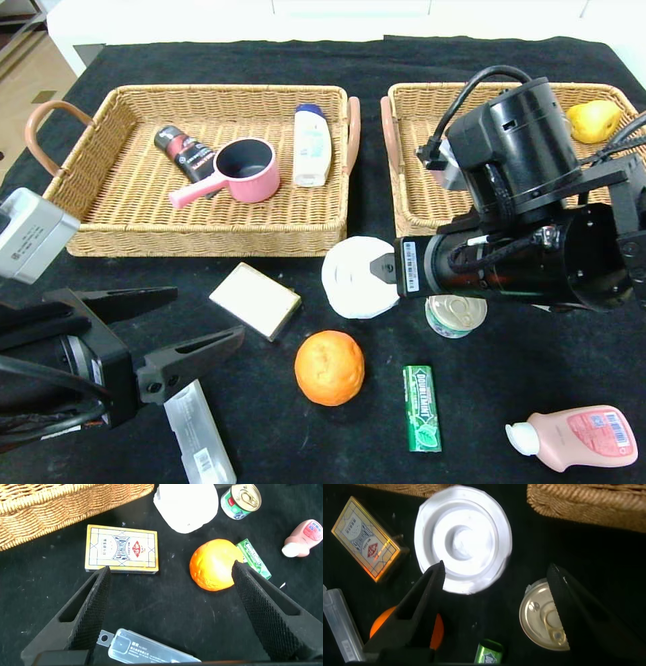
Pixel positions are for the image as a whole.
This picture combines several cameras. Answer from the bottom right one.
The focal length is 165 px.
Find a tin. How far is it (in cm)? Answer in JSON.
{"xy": [547, 617], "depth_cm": 15.2}
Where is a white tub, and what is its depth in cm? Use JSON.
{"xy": [462, 540], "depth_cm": 17.4}
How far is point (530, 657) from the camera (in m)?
0.193
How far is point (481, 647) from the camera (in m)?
0.195
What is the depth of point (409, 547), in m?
0.217
